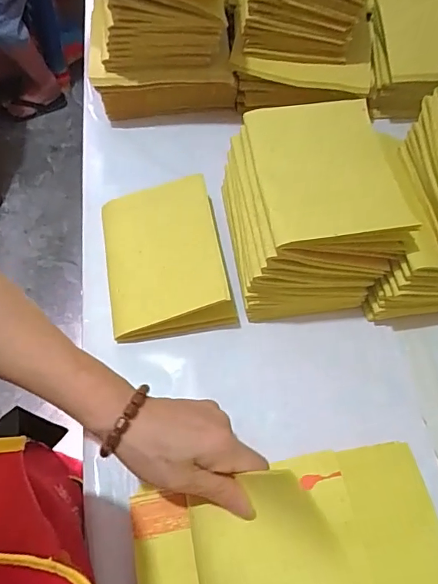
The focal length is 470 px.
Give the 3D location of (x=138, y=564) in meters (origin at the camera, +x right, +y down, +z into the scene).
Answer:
(-0.058, 0.197, 0.338)

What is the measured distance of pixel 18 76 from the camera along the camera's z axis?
1.81 m

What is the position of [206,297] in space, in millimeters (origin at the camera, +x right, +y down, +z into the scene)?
(-11, 5, 409)

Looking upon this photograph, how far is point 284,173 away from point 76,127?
1.67m

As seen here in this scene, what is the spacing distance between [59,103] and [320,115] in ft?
5.84

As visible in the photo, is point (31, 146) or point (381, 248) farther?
point (31, 146)

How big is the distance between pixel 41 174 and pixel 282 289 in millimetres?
1553

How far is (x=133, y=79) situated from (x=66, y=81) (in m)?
1.61

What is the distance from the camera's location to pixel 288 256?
14.54 inches

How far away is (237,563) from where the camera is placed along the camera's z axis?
30.7 cm

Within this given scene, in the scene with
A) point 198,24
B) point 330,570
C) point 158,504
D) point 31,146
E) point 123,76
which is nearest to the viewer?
point 330,570

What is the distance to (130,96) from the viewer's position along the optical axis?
1.826ft

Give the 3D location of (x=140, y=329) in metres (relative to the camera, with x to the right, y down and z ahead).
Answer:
(-0.072, 0.034, 0.424)

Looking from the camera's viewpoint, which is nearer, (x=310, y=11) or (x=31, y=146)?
(x=310, y=11)

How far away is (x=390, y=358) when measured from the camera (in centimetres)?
44.7

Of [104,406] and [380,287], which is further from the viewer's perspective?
[380,287]

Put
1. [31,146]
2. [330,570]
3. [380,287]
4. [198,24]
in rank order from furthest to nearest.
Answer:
[31,146]
[198,24]
[380,287]
[330,570]

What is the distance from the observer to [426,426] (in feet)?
1.37

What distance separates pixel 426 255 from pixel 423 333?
103 millimetres

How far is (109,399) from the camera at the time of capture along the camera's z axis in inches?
11.98

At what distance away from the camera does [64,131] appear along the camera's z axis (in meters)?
1.86

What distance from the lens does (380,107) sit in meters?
0.60

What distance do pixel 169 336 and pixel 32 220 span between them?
53.13 inches
